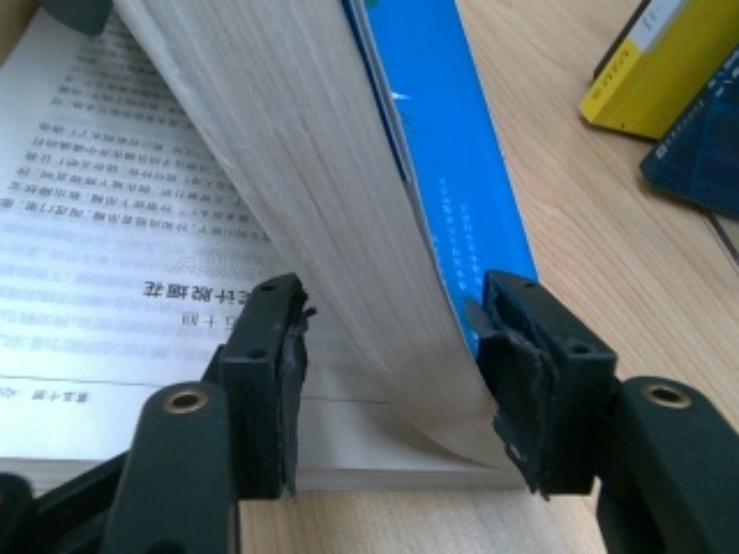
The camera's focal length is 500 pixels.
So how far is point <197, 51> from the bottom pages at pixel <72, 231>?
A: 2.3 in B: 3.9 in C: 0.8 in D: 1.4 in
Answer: B: 3.9 in
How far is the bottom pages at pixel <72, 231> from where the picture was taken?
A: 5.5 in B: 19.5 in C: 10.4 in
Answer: A: 5.5 in
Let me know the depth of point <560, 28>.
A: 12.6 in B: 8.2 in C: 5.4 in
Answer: A: 12.6 in
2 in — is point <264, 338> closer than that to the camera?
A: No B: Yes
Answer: A: No
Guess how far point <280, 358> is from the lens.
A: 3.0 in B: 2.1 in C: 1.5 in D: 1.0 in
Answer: A: 3.0 in
